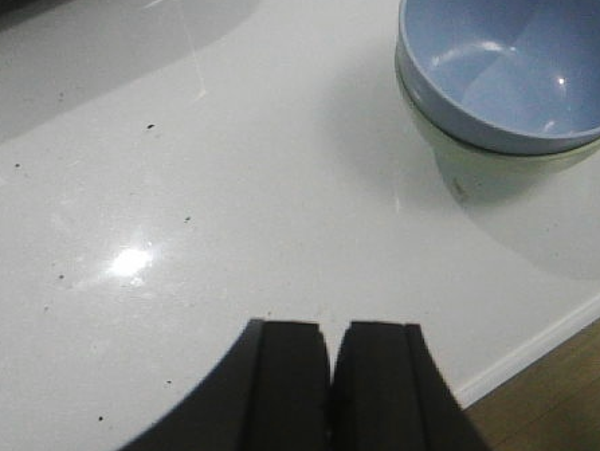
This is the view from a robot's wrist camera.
(1) Need the closer of pixel (597, 427) and pixel (439, 26) to the camera.
Solution: pixel (439, 26)
(2) How far from the camera would you say pixel (344, 447) is? Roughly is fine. Don't use digits.
Solution: eighty-eight millimetres
(3) Which one is more distant from the lens: pixel (90, 430) or pixel (565, 391)?
Solution: pixel (565, 391)
(4) camera to pixel (310, 171) distance pls
Roughly is fine. Don't use digits.
Solution: four hundred one millimetres
(5) how about pixel (118, 301), is it farther than 700 millimetres from the camera
Reply YES or NO.
Solution: NO
(6) Measure pixel (90, 430) to pixel (344, 447), straight line. Roughly is fine. Don't use digits.
Solution: two hundred ninety-one millimetres
